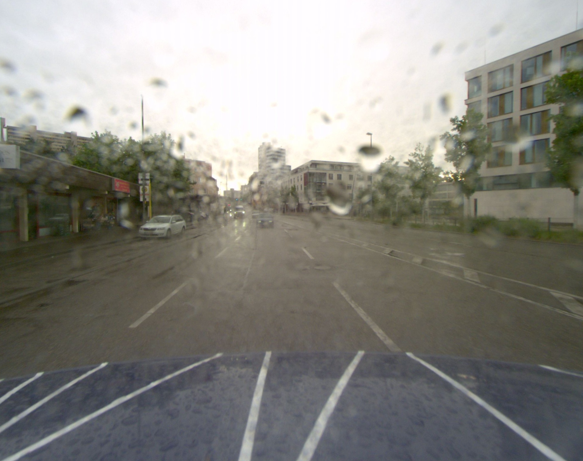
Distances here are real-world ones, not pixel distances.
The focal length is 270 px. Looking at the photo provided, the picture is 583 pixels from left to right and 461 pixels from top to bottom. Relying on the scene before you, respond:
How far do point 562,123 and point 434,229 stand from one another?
893cm

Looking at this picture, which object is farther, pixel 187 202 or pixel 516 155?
pixel 187 202

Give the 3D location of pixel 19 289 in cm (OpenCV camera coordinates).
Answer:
(-661, 142, 619)

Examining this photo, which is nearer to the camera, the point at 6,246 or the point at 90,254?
the point at 90,254

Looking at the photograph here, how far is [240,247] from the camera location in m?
13.1

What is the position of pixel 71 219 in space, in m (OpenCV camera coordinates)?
(-15.16, -0.76, 17.57)

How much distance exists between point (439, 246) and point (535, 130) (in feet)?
111

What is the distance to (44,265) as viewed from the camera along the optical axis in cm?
860

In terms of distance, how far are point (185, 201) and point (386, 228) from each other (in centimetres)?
3826

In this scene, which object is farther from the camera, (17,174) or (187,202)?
(187,202)

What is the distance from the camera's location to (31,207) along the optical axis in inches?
597

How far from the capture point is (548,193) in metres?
33.7

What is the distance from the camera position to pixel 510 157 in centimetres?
3645

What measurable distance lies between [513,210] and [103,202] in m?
45.8

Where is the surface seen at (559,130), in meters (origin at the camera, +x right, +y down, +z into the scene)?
(10.48, -3.97, 11.53)

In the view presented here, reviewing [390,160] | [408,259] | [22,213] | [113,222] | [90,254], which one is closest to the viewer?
[408,259]

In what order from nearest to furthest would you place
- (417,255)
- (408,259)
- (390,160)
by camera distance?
1. (408,259)
2. (417,255)
3. (390,160)

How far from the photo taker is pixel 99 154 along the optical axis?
2871 cm

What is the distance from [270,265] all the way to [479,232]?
13.7 metres

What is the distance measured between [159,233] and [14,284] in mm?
9522

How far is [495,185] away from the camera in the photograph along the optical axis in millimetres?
37985

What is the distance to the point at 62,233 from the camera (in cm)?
1567

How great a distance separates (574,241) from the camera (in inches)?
449
